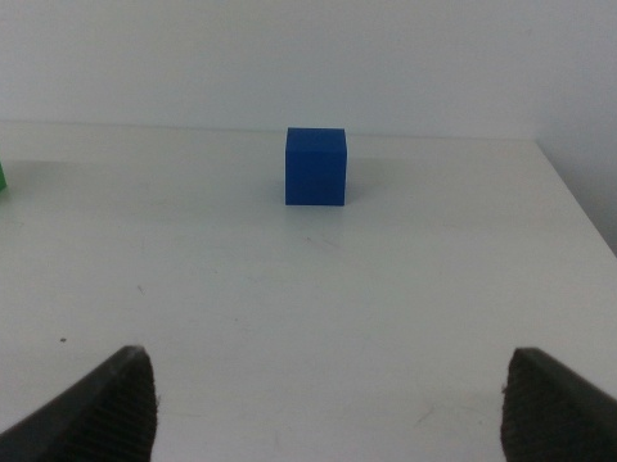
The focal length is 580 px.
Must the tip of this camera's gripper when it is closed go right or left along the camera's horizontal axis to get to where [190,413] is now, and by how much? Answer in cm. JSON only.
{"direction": "left", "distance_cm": 6.5}

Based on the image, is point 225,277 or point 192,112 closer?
point 225,277

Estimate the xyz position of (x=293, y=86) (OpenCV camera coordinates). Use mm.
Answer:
(-16, -155, 623)

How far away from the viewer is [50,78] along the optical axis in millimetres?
629

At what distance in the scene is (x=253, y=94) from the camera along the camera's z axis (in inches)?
24.75

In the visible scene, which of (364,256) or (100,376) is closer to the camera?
(100,376)

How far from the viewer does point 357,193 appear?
1.714 ft

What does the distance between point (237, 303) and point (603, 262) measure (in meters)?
0.271

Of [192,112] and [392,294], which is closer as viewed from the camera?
[392,294]

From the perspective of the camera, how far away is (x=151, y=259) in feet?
1.377

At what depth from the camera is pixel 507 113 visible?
628mm

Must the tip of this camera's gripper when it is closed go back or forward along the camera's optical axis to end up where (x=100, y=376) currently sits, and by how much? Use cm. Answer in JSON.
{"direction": "back", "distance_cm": 2.1}

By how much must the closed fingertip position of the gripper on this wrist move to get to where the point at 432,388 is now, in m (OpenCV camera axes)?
(0.064, 0.054, 0.202)

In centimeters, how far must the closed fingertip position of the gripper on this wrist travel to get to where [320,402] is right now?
20.0

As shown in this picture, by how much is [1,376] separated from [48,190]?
231mm

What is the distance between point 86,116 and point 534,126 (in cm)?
49.2

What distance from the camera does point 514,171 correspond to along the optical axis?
57.0cm

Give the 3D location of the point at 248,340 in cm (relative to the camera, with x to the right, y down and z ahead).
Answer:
(-3.6, 6.6, 34.9)

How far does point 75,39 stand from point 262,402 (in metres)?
0.473

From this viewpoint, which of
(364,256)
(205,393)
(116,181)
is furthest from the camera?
(116,181)

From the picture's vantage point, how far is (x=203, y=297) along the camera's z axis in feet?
1.260

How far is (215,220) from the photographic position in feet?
1.553

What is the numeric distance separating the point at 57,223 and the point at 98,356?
168 mm

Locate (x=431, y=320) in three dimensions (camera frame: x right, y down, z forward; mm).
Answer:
(78, 57, 371)

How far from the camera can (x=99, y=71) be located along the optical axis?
0.623 metres

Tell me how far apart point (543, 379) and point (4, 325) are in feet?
1.119

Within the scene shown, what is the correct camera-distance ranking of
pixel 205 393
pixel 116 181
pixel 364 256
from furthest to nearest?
pixel 116 181 > pixel 364 256 > pixel 205 393
